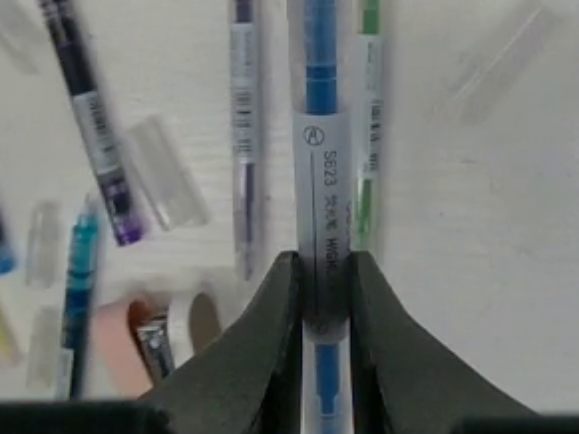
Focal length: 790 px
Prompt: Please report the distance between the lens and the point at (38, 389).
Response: roughly 0.338 m

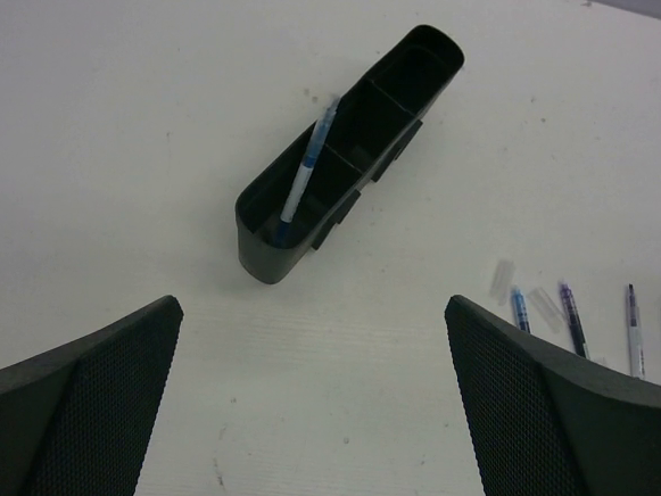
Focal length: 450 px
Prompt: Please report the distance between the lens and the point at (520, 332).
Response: roughly 0.108 m

